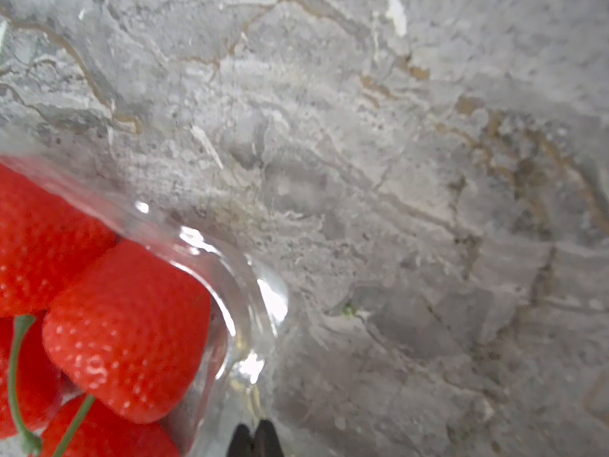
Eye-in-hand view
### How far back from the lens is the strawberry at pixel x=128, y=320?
Roughly 96 millimeters from the viewpoint.

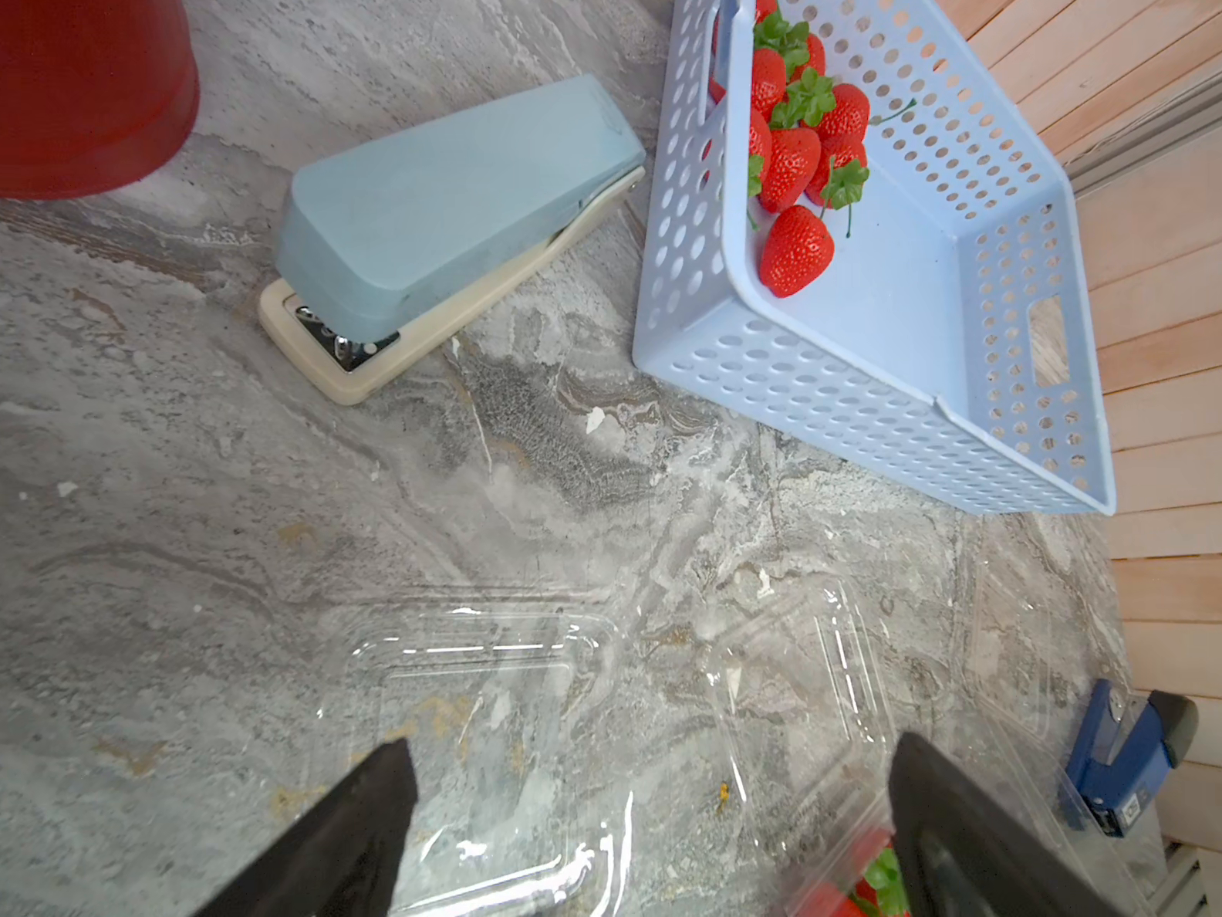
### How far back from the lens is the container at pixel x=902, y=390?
Roughly 215 millimeters from the viewpoint.

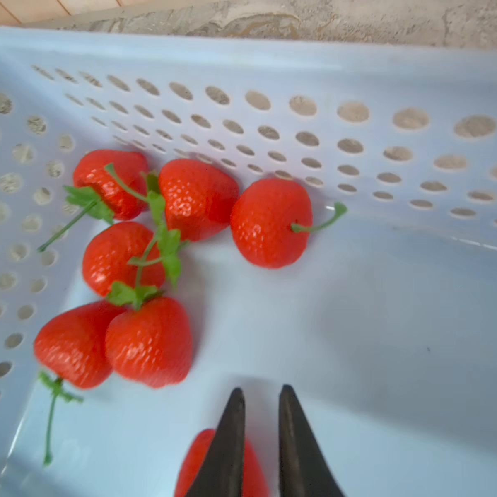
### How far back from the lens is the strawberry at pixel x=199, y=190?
Roughly 131 millimeters from the viewpoint.

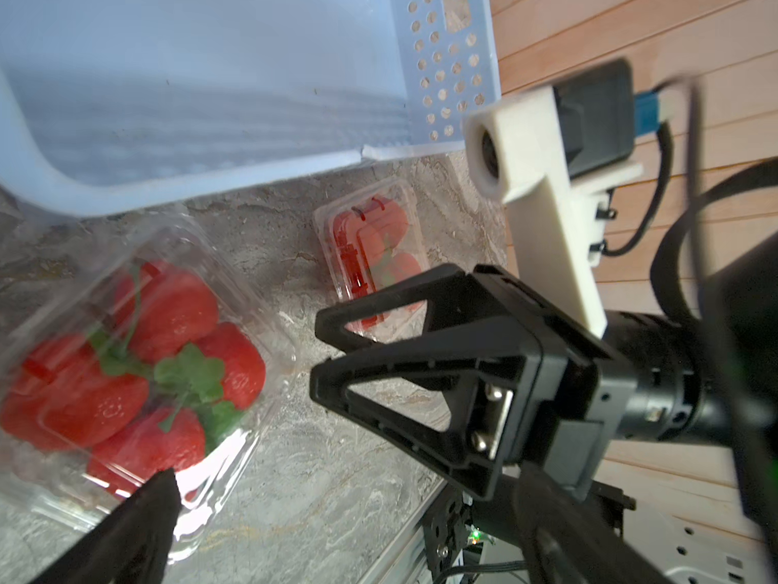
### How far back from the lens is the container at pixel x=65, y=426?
Roughly 114 millimeters from the viewpoint.

